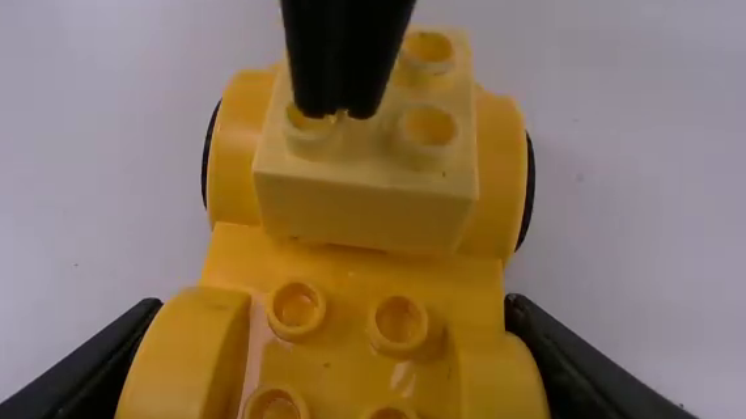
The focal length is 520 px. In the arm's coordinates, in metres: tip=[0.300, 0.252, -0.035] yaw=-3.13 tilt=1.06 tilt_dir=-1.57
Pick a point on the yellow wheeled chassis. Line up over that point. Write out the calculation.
Yellow wheeled chassis: at (347, 270)
Going straight down, the gripper lands at: (332, 326)
Offset right in the image ~ 0.003 m
Offset up in the image ~ 0.005 m
Image right, in the arm's axes = (cos(yaw), sin(yaw)) = (cos(-3.13), sin(-3.13)) = (-1.000, -0.012)
Image up, in the arm's axes = (-sin(yaw), cos(yaw)) = (0.012, -1.000)
Move = offset right * image right + offset up * image up = 0.003 * (-1.000, -0.012) + 0.005 * (0.012, -1.000) = (-0.003, -0.005) m
New position = tip + move = (0.300, 0.252) + (-0.003, -0.005) = (0.297, 0.247) m
Distance to move = sqrt((-0.003)**2 + (-0.005)**2) = 0.006 m
Already lined up (within 0.02 m)? 0.006 < 0.02, so yes
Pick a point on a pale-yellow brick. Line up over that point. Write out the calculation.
Pale-yellow brick: at (367, 208)
Going straight down, the gripper lands at: (332, 326)
Offset right in the image ~ 0.005 m
Offset up in the image ~ 0.009 m
Image right, in the arm's axes = (cos(yaw), sin(yaw)) = (cos(-3.13), sin(-3.13)) = (-1.000, -0.012)
Image up, in the arm's axes = (-sin(yaw), cos(yaw)) = (0.012, -1.000)
Move = offset right * image right + offset up * image up = 0.005 * (-1.000, -0.012) + 0.009 * (0.012, -1.000) = (-0.005, -0.009) m
New position = tip + move = (0.300, 0.252) + (-0.005, -0.009) = (0.295, 0.243) m
Distance to move = sqrt((-0.005)**2 + (-0.009)**2) = 0.010 m
Already lined up (within 0.02 m)? 0.010 < 0.02, so yes
